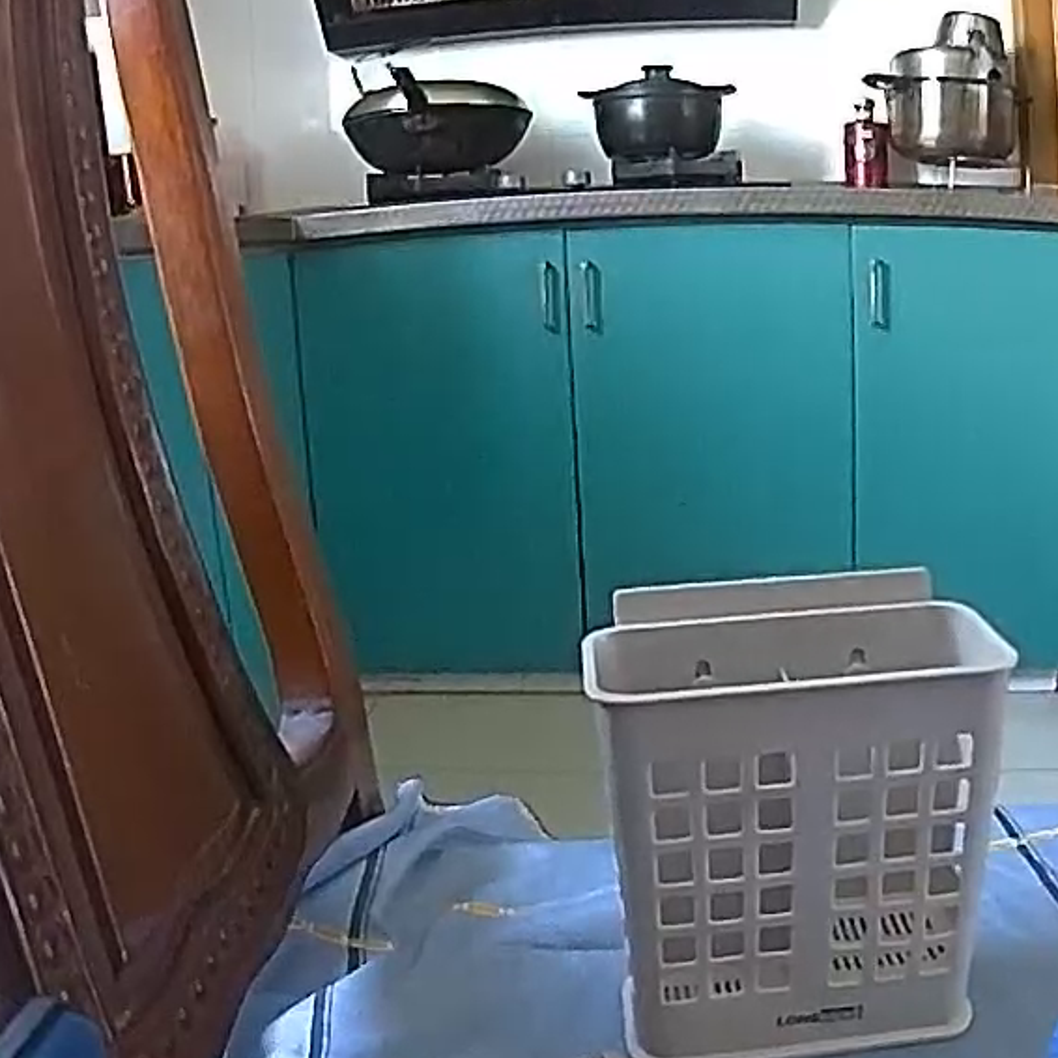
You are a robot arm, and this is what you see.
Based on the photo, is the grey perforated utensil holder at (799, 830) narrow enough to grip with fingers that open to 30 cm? Yes.
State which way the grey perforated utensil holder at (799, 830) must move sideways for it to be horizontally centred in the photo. left
